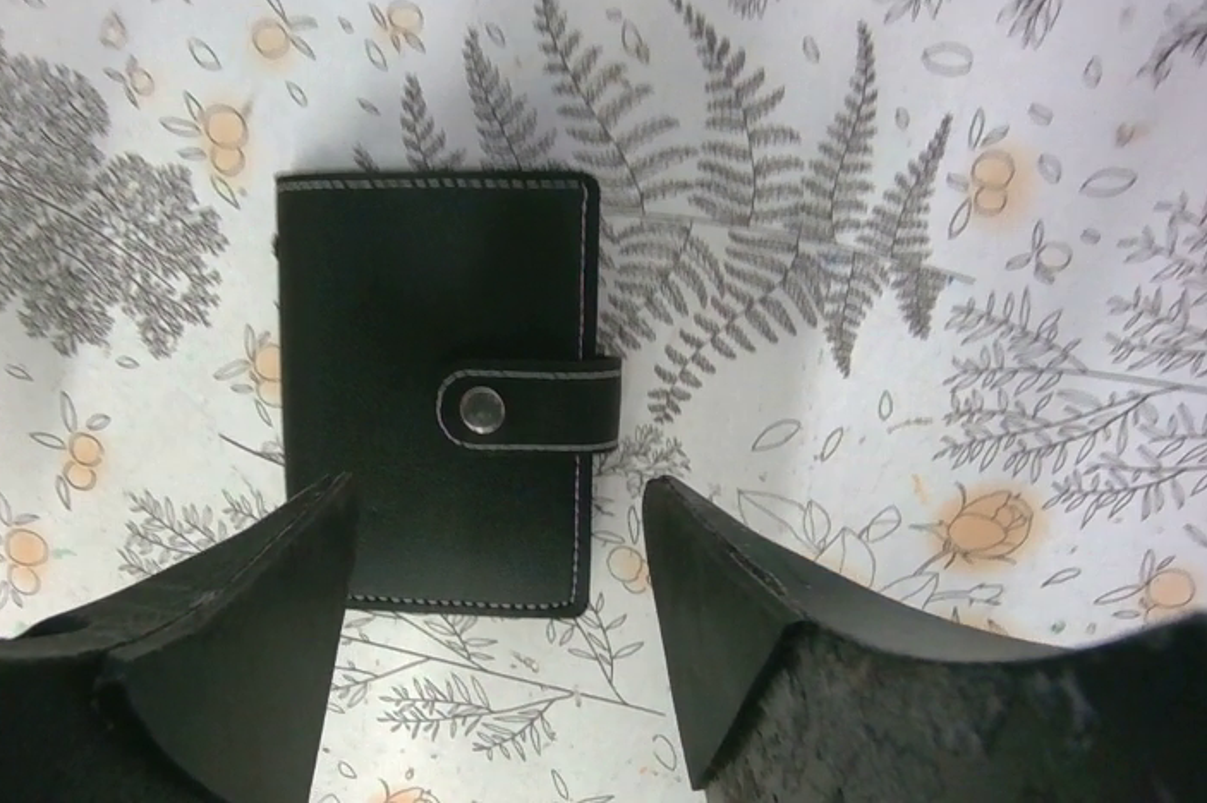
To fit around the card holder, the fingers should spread 8 centimetres.
